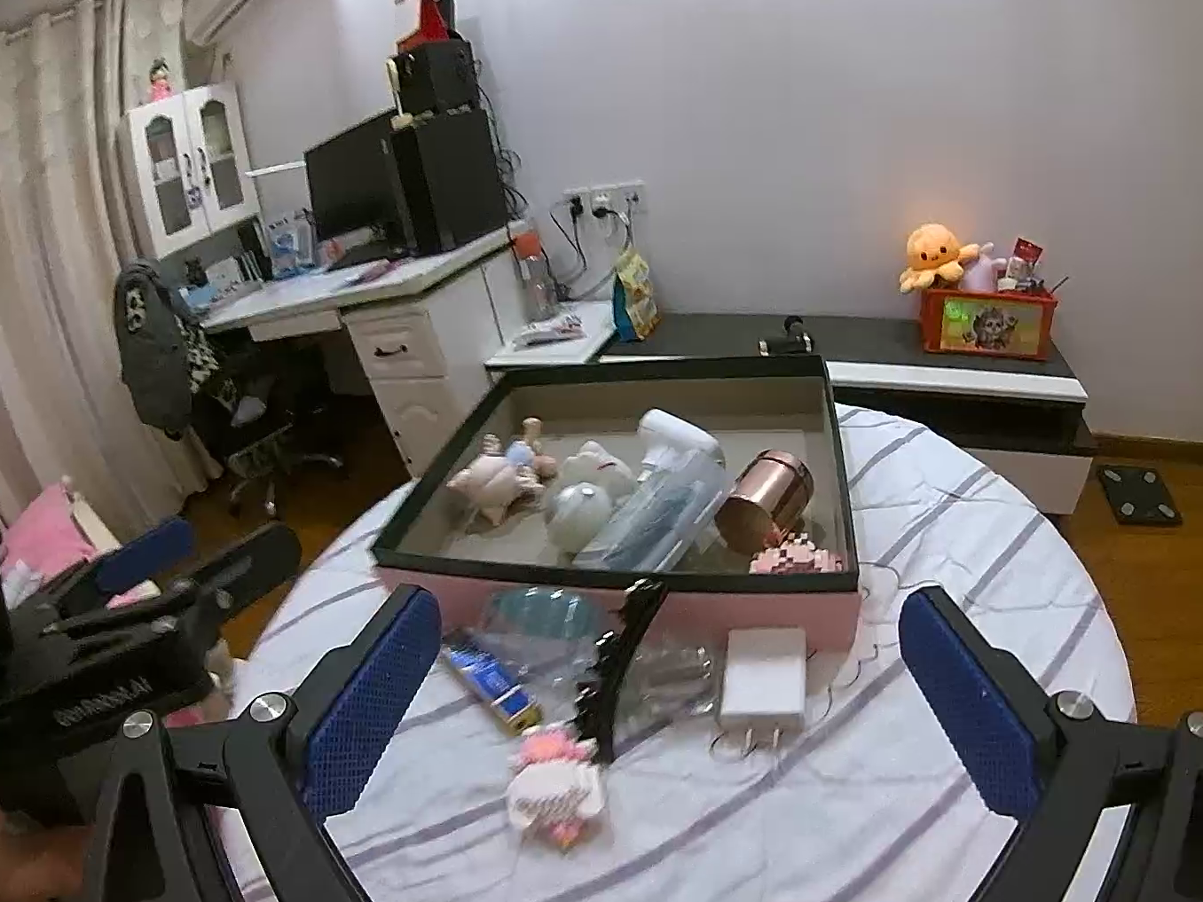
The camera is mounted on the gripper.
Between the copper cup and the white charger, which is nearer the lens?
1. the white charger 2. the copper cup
1.
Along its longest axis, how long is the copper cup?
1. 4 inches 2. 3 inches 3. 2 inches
2.
